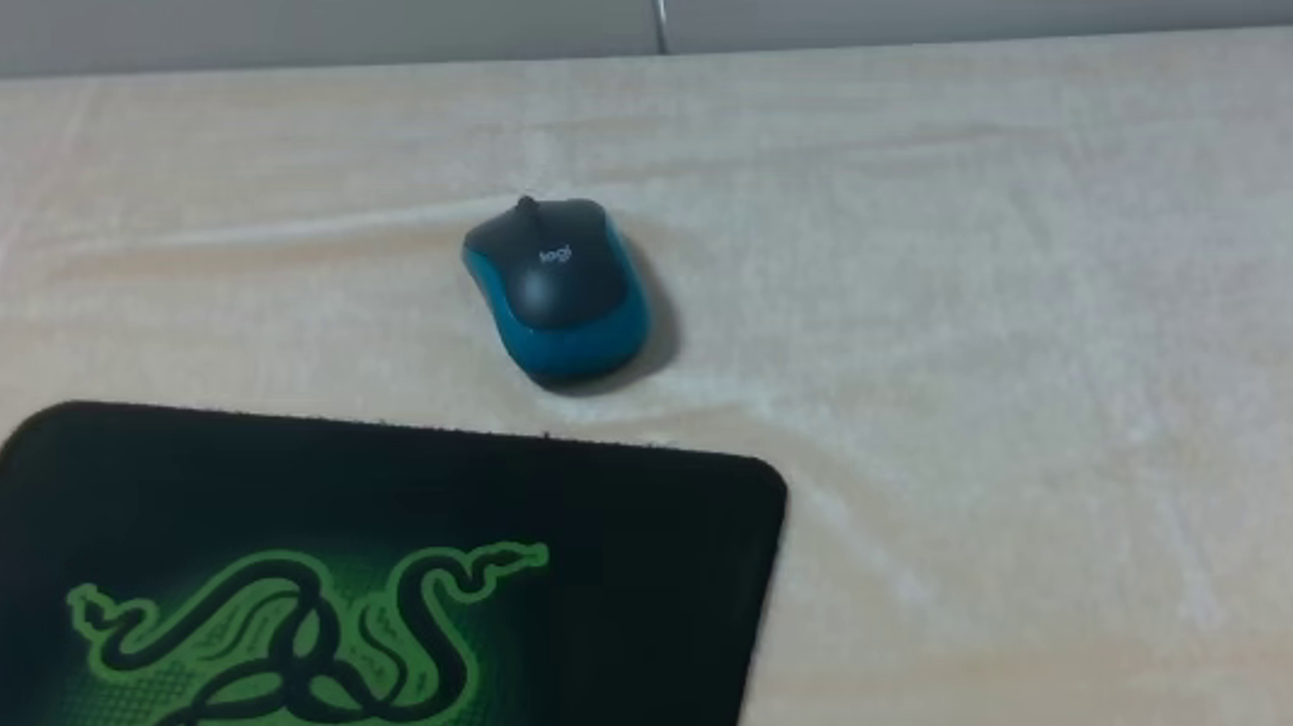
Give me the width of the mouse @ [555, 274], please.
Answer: 0.053 m
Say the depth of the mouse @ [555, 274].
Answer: 0.509 m
